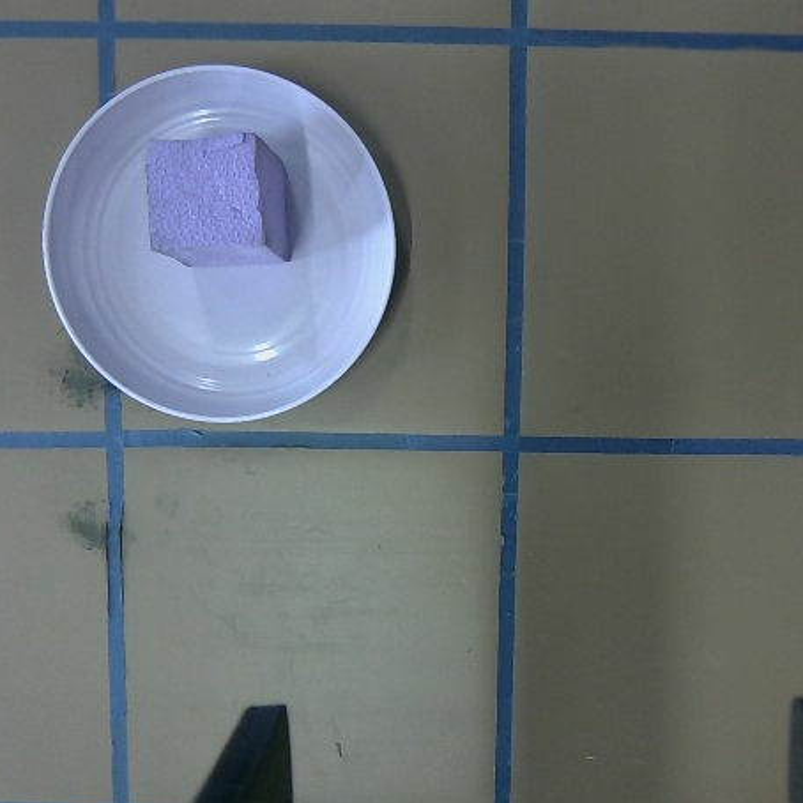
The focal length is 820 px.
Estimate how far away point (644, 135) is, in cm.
48.3
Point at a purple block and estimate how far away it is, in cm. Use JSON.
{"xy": [220, 186], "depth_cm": 42.0}
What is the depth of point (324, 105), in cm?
45.5
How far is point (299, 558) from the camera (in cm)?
50.3
